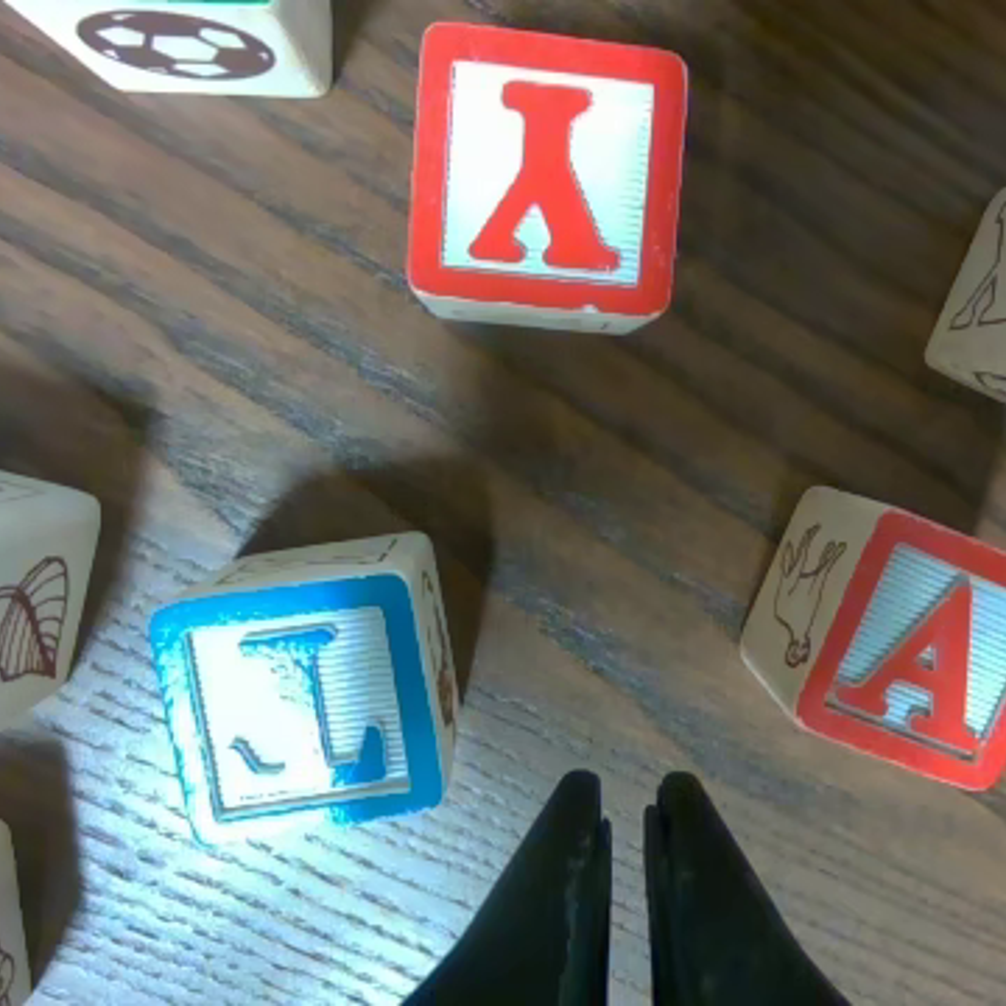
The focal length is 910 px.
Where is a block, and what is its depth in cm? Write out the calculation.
Location: (549, 110)
Edge pixels: (414, 169), (676, 189)
Size in the image = √((676 - 414)² + (189 - 169)²) = 263 px
Real size ≈ 2.9 cm
Distance from the camera = focal length × real size / size in the image = 910 × 2.9 / 263 = 10.0 cm
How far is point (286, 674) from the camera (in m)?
0.10
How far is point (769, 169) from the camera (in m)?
0.14
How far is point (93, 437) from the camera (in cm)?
12.8
